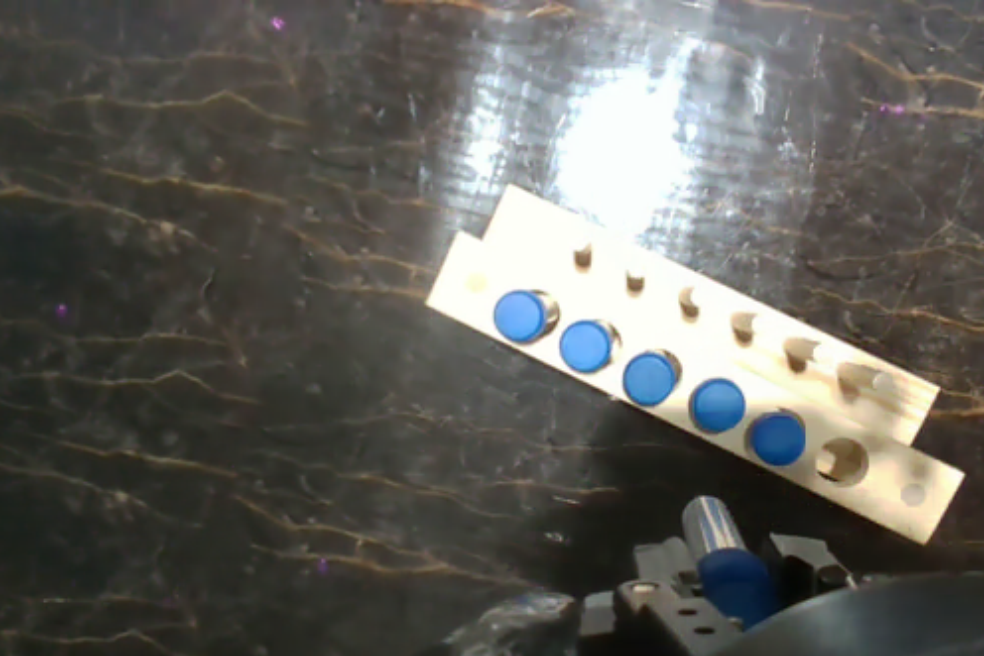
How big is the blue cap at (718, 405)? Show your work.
Real span ≈ 2.2 cm
Edges: (691, 414), (743, 397)
Apparent span = √((743 − 691)² + (414 − 397)²) = 55 px
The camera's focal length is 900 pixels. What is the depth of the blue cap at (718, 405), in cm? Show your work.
Distance = focal length × real span ÷ apparent span = 900 × 2.2 ÷ 55 = 36.0 cm
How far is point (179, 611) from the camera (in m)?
0.491
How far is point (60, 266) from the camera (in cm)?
47.4
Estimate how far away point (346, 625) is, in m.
0.488
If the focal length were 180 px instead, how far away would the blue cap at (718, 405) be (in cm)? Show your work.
Distance = focal length × real span ÷ apparent span = 180 × 2.2 ÷ 55 = 7.2 cm
